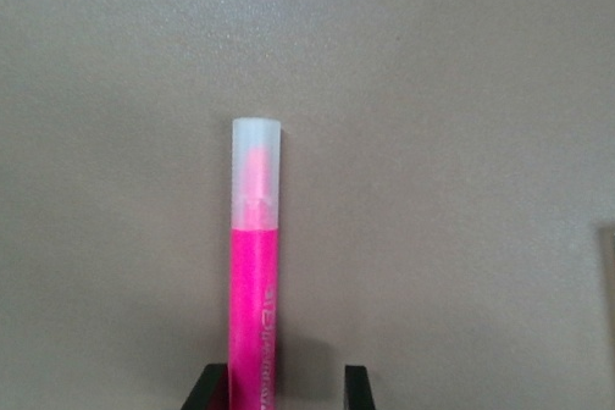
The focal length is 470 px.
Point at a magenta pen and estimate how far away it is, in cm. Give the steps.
Location: (256, 136)
Opposite edges: (230, 315), (275, 315)
Size in the image = 275 - 230 = 45 px
True size ≈ 1.5 cm
Depth = focal length × true size / size in the image = 470 × 1.5 / 45 = 15.7 cm
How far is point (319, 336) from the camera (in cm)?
16.6
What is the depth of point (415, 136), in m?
0.161
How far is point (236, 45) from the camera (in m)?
0.158
